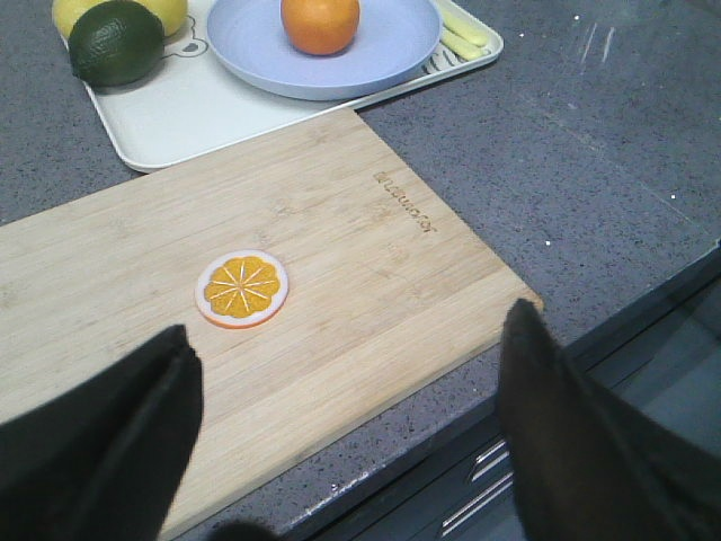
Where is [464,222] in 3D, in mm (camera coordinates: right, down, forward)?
(72, -16, 385)

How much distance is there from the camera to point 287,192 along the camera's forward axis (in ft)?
1.331

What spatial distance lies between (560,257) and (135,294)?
281 millimetres

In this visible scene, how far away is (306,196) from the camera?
1.324 ft

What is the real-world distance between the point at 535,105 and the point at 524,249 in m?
0.176

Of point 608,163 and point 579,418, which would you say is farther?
point 608,163

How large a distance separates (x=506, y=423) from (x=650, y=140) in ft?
1.427

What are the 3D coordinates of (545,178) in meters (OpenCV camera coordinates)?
(0.145, -0.053, 0.437)

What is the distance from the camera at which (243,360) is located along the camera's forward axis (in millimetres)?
317

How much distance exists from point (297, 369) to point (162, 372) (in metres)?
0.224

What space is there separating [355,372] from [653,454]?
250 millimetres

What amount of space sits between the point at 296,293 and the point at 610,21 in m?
0.481

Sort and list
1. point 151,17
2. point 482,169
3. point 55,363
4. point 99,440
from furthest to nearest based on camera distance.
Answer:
point 151,17 → point 482,169 → point 55,363 → point 99,440

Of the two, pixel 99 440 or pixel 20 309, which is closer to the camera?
pixel 99 440

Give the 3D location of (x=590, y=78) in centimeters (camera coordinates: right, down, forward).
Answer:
(21.8, -15.9, 52.8)

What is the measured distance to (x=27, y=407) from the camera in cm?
29.4

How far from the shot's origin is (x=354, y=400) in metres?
0.305

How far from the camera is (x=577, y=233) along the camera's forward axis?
40.0 cm

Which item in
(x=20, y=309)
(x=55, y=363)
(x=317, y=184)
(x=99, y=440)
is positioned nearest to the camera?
(x=99, y=440)

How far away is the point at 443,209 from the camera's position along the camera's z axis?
394mm

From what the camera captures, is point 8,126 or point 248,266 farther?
point 8,126

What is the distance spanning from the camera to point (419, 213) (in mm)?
392

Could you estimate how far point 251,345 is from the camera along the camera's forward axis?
1.059 ft
